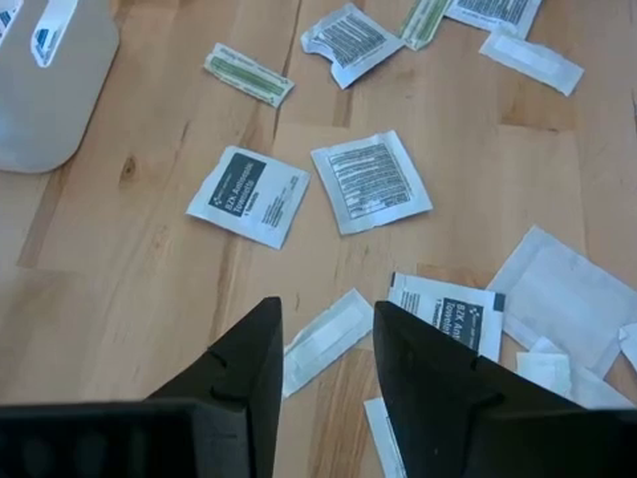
distance, fingertips to the narrow white strip near column 321, row 340 = 10.8 centimeters
